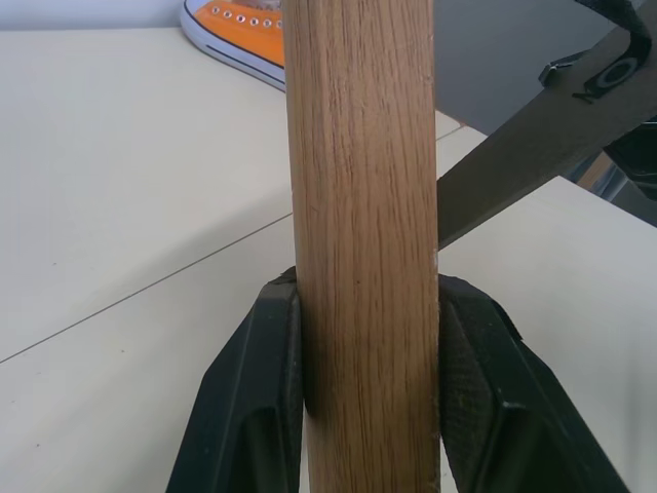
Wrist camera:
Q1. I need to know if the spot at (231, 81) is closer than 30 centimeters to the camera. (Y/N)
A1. N

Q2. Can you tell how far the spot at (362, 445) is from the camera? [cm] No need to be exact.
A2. 8 centimeters

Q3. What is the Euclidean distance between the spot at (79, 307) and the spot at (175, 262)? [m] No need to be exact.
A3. 0.06 meters

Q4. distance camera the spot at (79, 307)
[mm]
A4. 220 millimeters

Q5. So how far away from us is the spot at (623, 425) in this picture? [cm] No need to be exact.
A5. 27 centimeters

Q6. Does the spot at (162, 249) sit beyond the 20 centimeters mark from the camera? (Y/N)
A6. Y

